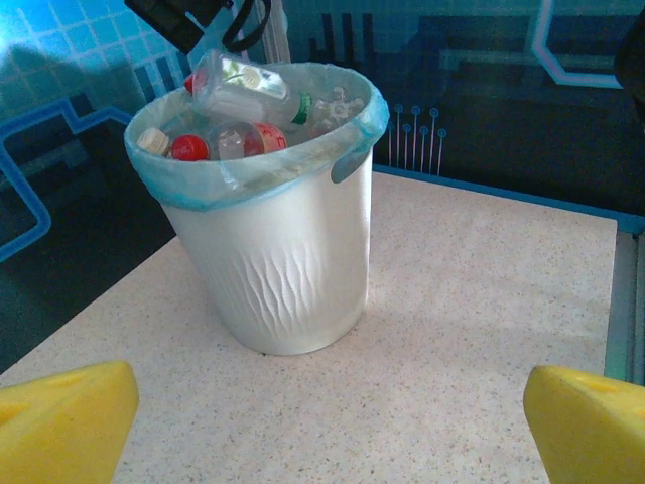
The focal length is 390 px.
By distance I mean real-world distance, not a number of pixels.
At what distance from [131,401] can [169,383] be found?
466 millimetres

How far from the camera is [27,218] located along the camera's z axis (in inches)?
20.94

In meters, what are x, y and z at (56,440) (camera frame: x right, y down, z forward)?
(-0.047, 0.035, 0.069)

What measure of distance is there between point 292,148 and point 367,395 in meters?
0.307

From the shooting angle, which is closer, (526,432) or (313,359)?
(526,432)

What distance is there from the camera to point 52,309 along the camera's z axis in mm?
589

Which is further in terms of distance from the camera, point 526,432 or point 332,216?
point 526,432

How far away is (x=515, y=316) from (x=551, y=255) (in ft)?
0.476

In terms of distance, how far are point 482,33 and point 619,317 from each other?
0.470m

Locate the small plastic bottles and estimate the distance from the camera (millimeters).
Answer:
[217, 141], 382 millimeters

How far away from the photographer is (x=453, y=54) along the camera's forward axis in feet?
2.197

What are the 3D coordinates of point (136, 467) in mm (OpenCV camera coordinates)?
(-206, 251, 431)

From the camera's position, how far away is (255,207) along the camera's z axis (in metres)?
0.332

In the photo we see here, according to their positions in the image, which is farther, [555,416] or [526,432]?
[526,432]

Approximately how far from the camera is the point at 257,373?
19.88 inches

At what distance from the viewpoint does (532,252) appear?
2.010 ft

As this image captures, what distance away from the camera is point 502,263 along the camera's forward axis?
60.1cm

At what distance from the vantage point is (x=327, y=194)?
1.170 feet
